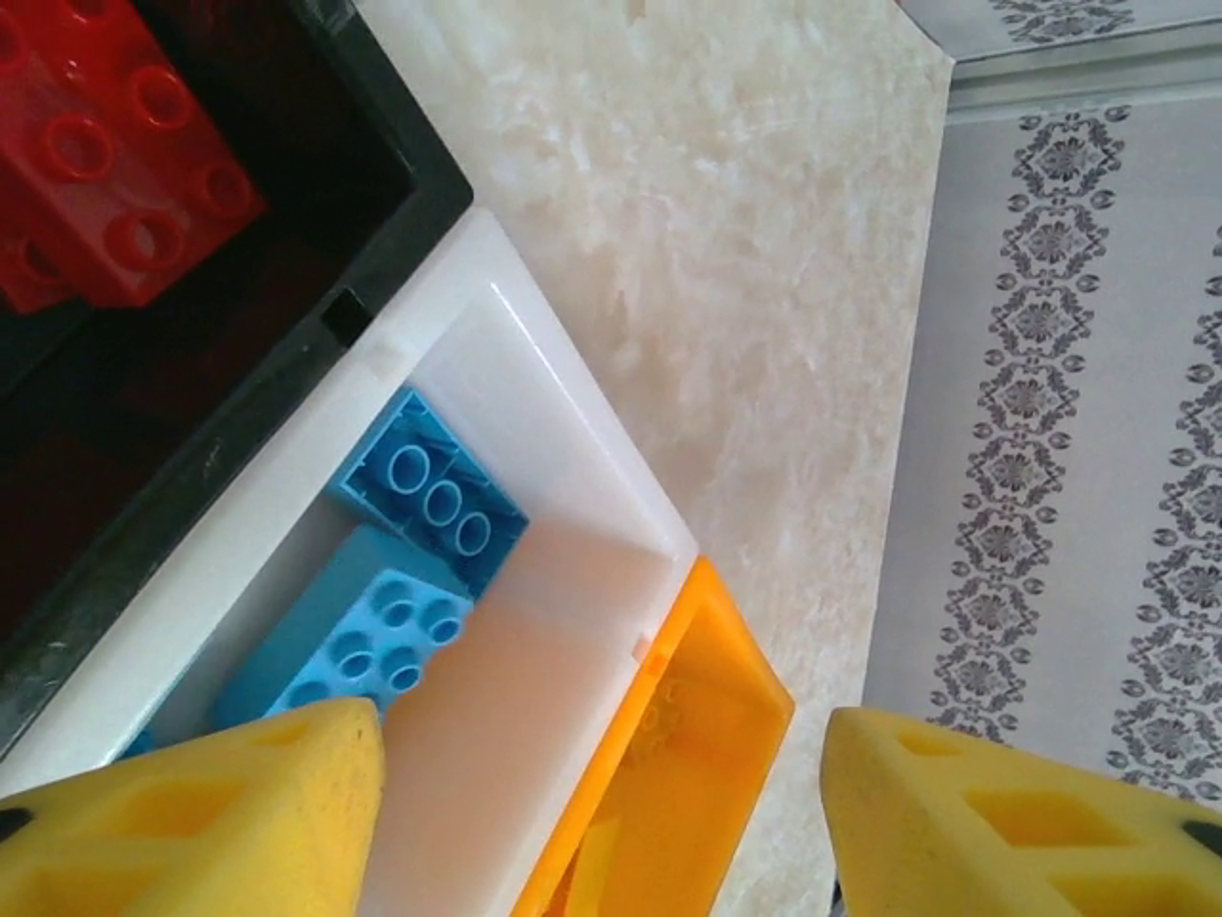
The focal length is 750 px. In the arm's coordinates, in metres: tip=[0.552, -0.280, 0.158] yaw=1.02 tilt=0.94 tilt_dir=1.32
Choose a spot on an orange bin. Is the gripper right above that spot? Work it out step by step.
Orange bin: at (716, 705)
Going straight down, the gripper lands at: (148, 534)
Offset right in the image ≈ 0.175 m
Offset up in the image ≈ -0.102 m
Image right, in the arm's axes = (cos(yaw), sin(yaw)) = (cos(1.02), sin(1.02)) = (0.523, 0.852)
Image up, in the arm's axes = (-sin(yaw), cos(yaw)) = (-0.852, 0.523)
Move = offset right × image right + offset up × image up = 0.175 × (0.523, 0.852) + (-0.102) × (-0.852, 0.523) = (0.178, 0.096) m
Goal = tip + move = (0.552, -0.280) + (0.178, 0.096) = (0.730, -0.184) m
Length of the move = √(0.178² + 0.096²) = 0.202 m
Lined up (within 0.02 m)? 0.202 ≥ 0.02, so no
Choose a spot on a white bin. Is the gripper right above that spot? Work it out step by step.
White bin: at (573, 383)
Going straight down, the gripper lands at: (148, 534)
Offset right in the image ≈ 0.059 m
Offset up in the image ≈ 0.036 m
Image right, in the arm's axes = (cos(yaw), sin(yaw)) = (cos(1.02), sin(1.02)) = (0.523, 0.852)
Image up, in the arm's axes = (-sin(yaw), cos(yaw)) = (-0.852, 0.523)
Move = offset right × image right + offset up × image up = 0.059 × (0.523, 0.852) + 0.036 × (-0.852, 0.523) = (0.000, 0.069) m
Goal = tip + move = (0.552, -0.280) + (0.000, 0.069) = (0.552, -0.211) m
Length of the move = √(0.000² + 0.069²) = 0.069 m
Lined up (within 0.02 m)? 0.069 ≥ 0.02, so no
